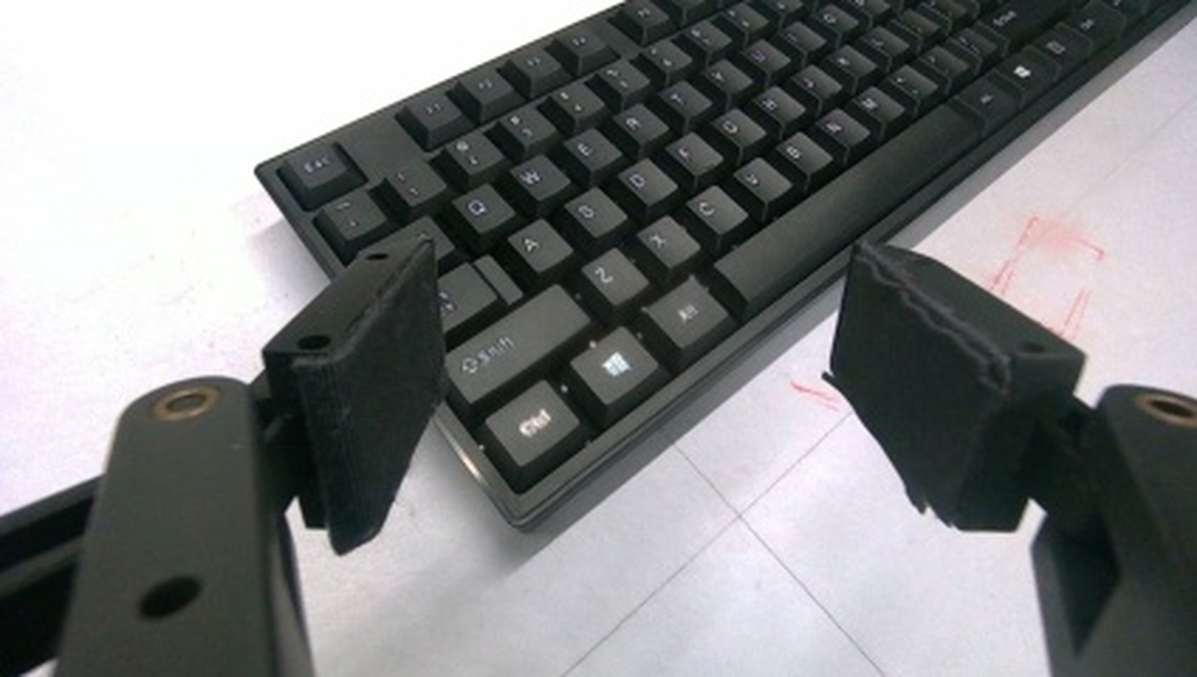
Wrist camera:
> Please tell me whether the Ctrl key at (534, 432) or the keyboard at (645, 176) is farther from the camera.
Measured from the camera, the farther of the Ctrl key at (534, 432) and the keyboard at (645, 176) is the keyboard.
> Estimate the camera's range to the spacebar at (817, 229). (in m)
Seen from the camera, the spacebar at (817, 229) lies at a depth of 0.172 meters.
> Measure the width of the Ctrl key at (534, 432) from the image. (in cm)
The Ctrl key at (534, 432) measures 2.0 centimeters across.
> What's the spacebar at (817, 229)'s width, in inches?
Side to side, the width of the spacebar at (817, 229) is about 0.7 inches.
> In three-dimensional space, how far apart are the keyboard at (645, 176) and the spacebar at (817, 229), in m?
The keyboard at (645, 176) and the spacebar at (817, 229) sit about 0.051 meters from each other.
